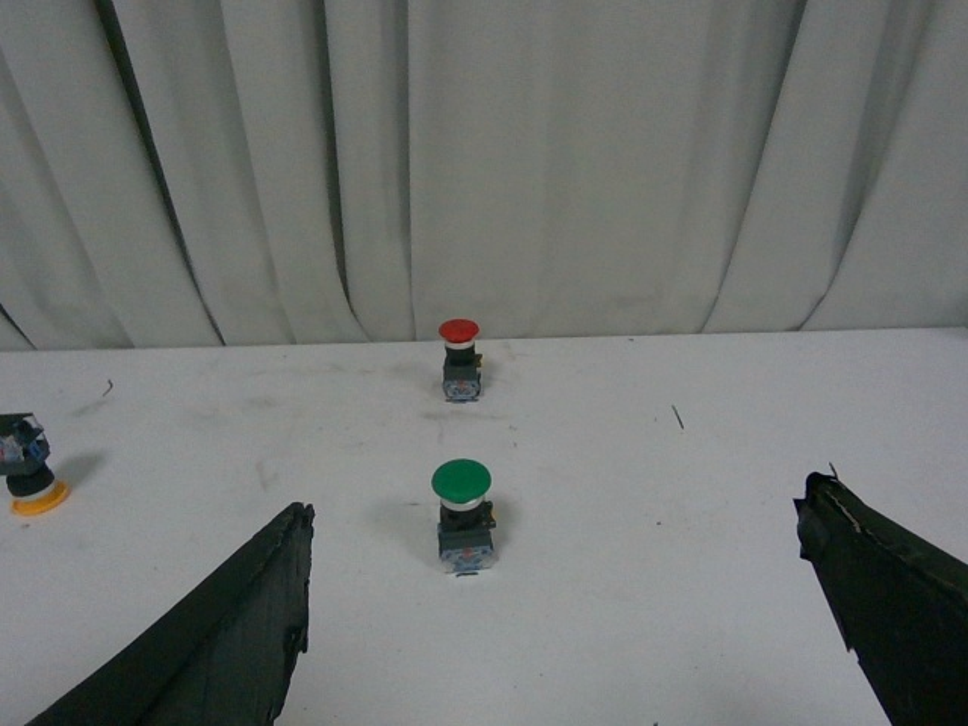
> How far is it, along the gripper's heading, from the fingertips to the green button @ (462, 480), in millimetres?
approximately 218 mm
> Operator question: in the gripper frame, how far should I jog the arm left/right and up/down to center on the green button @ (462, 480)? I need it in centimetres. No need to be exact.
2 cm left, 18 cm down
